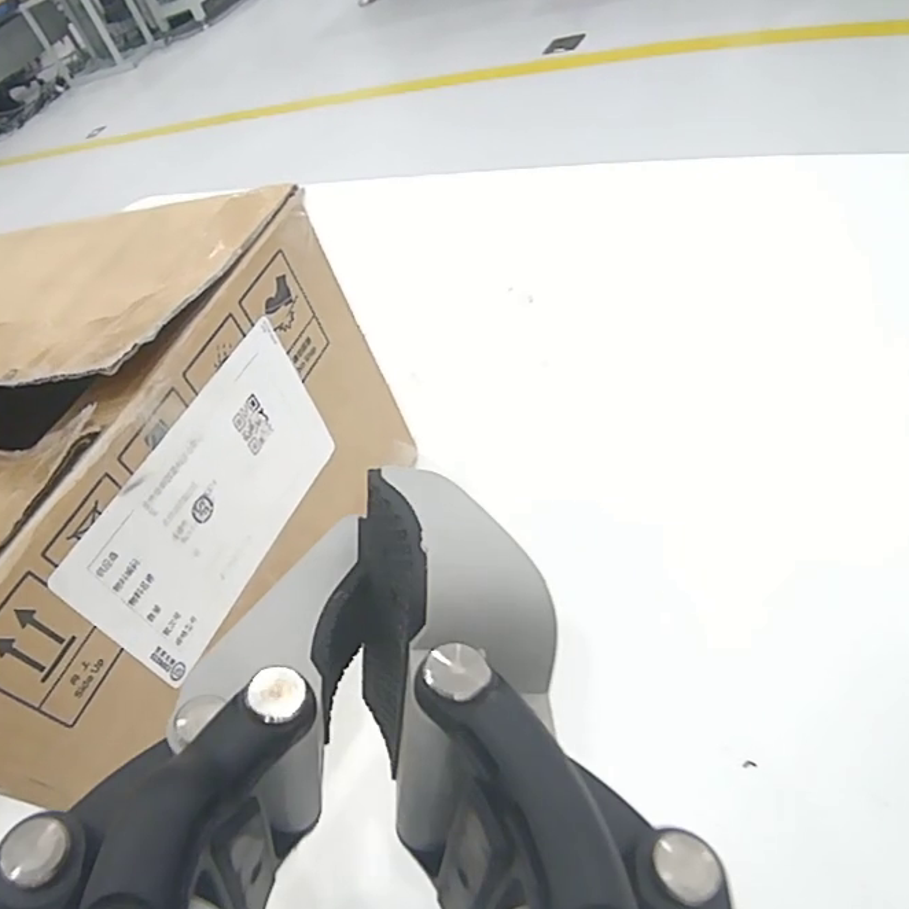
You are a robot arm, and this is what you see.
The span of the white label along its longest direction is 12.4 centimetres.
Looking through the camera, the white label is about 24.5 centimetres away.
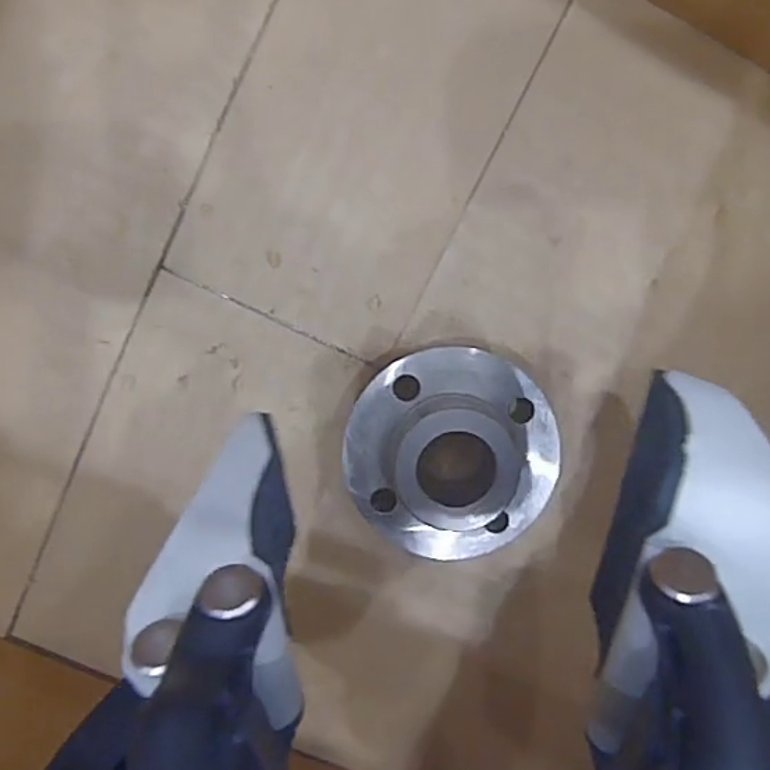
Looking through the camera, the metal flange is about 17.4 centimetres away.
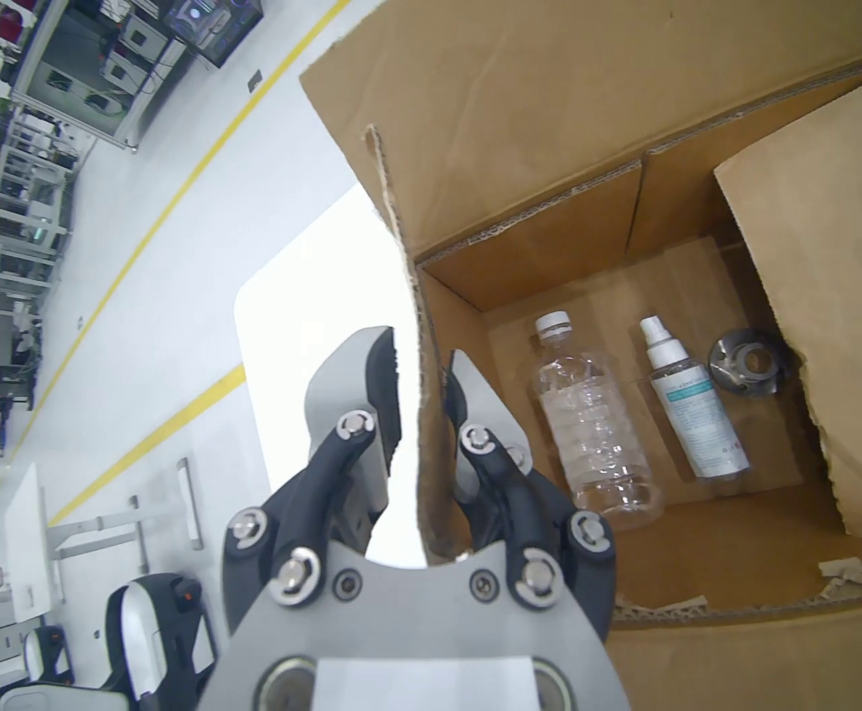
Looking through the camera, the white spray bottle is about 23.8 centimetres away.
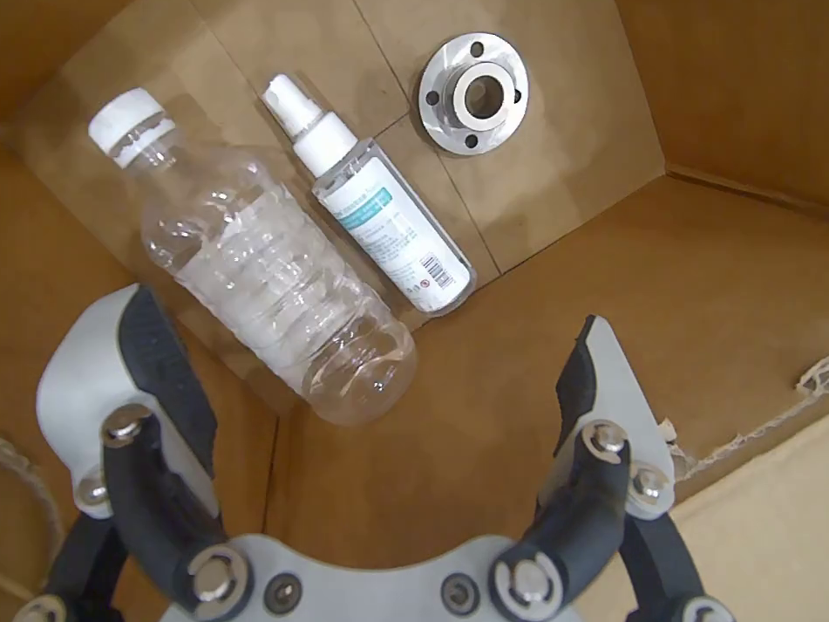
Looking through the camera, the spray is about 20.1 centimetres away.
